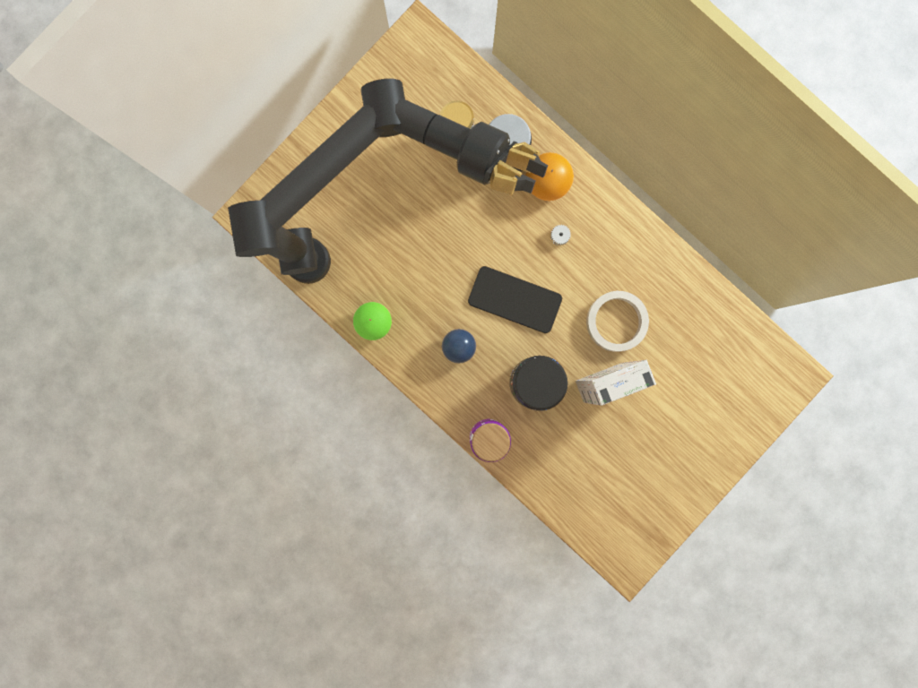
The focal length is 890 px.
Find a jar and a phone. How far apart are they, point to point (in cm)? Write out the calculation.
Jar: at (539, 382), depth ≈ 138.5 cm
Phone: at (515, 299), depth ≈ 148.4 cm
Gap in the image plane ≈ 13.8 cm
Depth gap = 148.4 - 138.5 = 9.9 cm
Total distance = √(gap in the image plane² + depth gap²) = √(13.8² + 9.9²) = 17.0 cm
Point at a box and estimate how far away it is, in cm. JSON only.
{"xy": [615, 382], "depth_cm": 129.9}
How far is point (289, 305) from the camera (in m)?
2.244
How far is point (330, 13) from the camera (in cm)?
155.9
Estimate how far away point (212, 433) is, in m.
2.231
